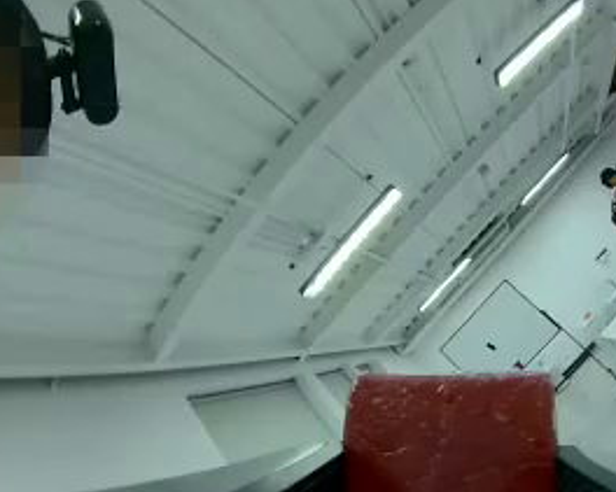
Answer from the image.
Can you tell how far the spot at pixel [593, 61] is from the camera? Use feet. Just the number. 11
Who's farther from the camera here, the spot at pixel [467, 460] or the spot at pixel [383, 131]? spot at pixel [383, 131]
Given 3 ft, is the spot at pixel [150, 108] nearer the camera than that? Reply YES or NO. NO
